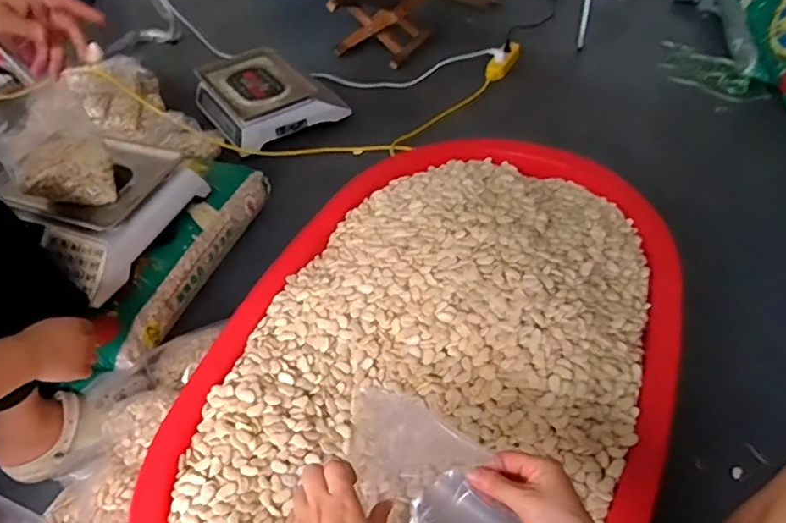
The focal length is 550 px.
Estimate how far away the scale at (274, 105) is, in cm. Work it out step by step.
Edges: (197, 71), (352, 111)
Actual size ~ 45.0 cm
Apparent size = sqrt((352 - 197)**2 + (111 - 71)**2) = 160 px
Distance from the camera = focal length * actual size / apparent size = 550 * 45.0 / 160 = 154.7 cm
